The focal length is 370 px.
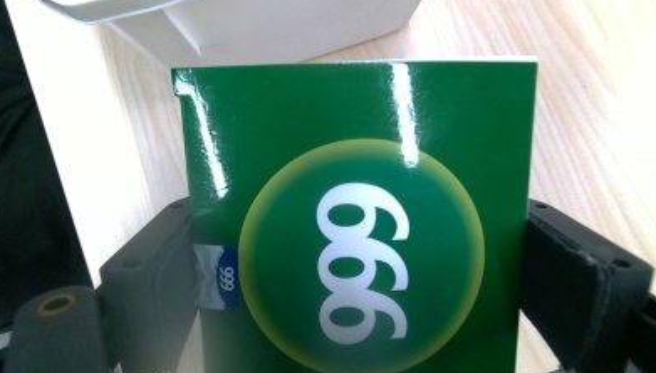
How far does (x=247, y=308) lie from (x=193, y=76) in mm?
52

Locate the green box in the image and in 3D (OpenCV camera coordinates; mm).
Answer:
(354, 225), at (6, 8, 78)

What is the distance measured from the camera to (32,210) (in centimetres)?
30.6

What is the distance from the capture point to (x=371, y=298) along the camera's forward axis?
8.0 cm

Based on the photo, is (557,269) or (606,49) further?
(606,49)

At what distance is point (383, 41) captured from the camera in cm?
24.5

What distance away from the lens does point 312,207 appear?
0.078m

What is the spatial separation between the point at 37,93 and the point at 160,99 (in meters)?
0.083

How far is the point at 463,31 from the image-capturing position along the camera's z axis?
0.246m

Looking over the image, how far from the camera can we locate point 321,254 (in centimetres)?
7.9

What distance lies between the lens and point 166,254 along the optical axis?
0.070 meters

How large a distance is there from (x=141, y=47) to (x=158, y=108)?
83 millimetres

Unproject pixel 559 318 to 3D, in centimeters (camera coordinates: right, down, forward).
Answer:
(4.5, 2.6, 7.2)

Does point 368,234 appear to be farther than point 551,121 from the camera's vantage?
No

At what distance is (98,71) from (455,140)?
25.3 cm

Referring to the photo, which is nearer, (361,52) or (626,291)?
(626,291)

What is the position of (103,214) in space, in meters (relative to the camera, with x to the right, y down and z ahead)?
(-0.147, 0.018, 0.234)

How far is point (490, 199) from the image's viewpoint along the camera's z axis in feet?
0.256
